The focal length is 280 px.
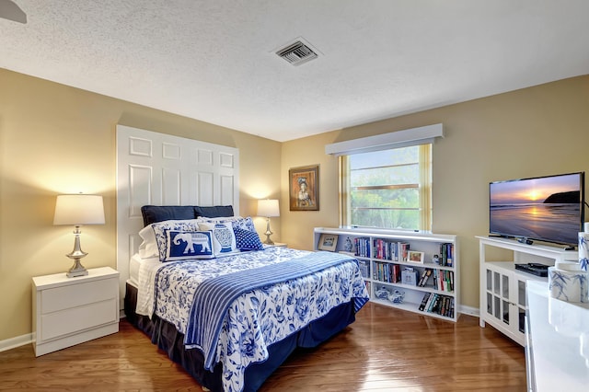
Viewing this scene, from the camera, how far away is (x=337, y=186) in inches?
166

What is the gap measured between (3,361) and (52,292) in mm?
593

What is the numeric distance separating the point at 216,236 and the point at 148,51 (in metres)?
1.78

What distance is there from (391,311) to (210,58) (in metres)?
3.22

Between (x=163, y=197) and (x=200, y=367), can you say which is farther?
(x=163, y=197)

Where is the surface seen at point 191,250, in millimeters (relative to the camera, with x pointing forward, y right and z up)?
(2654, -990, -528)

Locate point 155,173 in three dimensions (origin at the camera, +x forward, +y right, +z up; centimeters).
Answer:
(330, -166, 27)

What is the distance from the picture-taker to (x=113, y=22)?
176cm

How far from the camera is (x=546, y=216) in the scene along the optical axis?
2.23 metres

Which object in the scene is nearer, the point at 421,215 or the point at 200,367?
the point at 200,367

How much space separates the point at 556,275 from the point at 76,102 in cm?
397

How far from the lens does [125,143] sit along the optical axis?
3057 mm

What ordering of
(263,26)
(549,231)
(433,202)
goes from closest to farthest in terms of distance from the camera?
(263,26) < (549,231) < (433,202)

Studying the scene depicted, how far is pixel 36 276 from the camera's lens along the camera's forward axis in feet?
8.20

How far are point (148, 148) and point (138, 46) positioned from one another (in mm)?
1454

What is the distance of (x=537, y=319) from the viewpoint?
1.08 metres

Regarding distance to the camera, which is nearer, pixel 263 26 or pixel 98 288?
pixel 263 26

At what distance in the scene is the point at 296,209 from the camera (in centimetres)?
470

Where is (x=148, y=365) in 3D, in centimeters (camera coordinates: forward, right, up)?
(212, -113, -131)

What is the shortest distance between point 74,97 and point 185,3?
1.95 metres

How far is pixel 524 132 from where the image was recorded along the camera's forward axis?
108 inches

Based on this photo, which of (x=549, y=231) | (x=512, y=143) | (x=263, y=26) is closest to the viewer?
(x=263, y=26)

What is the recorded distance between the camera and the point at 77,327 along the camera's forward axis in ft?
7.93
